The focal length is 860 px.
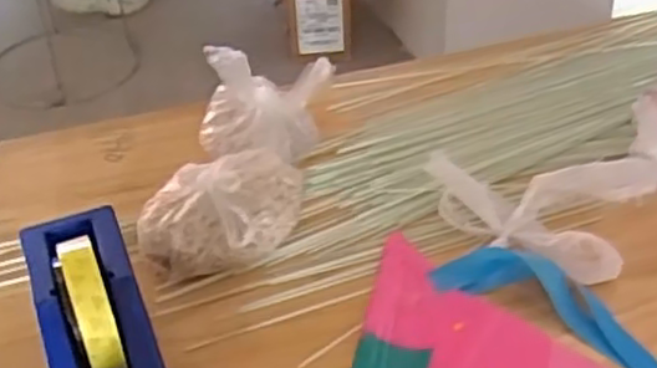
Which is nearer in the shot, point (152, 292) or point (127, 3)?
point (152, 292)

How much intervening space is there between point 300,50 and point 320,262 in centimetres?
127.7

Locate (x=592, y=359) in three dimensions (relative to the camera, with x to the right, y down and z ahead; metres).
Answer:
(0.189, 0.126, 0.612)

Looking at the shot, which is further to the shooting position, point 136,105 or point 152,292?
point 136,105

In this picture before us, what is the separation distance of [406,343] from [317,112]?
30.5 centimetres

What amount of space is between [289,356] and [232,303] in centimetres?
7.7

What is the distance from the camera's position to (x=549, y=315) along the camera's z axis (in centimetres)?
64.6

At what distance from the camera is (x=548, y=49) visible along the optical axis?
985 mm

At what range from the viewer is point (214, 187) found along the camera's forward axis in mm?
712

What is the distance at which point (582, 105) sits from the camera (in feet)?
2.829

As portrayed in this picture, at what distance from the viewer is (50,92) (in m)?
1.935

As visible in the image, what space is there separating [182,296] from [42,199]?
175 mm

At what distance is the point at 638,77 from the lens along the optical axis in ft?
2.937

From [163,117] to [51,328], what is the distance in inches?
15.10

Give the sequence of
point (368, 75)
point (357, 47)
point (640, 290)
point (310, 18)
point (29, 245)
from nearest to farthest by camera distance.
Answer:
point (29, 245) → point (640, 290) → point (368, 75) → point (310, 18) → point (357, 47)

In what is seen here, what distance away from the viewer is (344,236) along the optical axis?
0.734 m

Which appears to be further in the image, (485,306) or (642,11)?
(642,11)

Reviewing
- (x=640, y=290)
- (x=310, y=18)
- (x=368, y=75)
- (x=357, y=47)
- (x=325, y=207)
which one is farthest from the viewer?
(x=357, y=47)

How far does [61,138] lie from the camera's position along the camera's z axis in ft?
2.798

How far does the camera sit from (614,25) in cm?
100.3

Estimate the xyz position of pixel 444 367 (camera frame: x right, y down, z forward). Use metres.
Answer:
(0.082, 0.129, 0.609)

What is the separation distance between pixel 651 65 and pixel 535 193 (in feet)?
0.925

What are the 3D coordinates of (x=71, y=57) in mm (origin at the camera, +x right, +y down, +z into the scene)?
(-570, -281, 1935)
